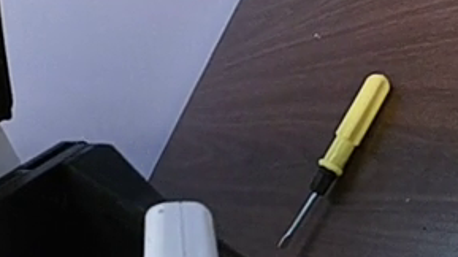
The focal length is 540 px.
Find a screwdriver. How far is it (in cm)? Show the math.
Pixel: (357, 119)
Edge pixels: (283, 246), (382, 77)
Size in the image = √((382 - 283)² + (246 - 77)²) = 196 px
Actual size ≈ 14.7 cm
Depth = focal length × actual size / size in the image = 540 × 14.7 / 196 = 40.5 cm
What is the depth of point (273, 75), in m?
0.564
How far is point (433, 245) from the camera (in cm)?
27.9
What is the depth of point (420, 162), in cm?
31.6
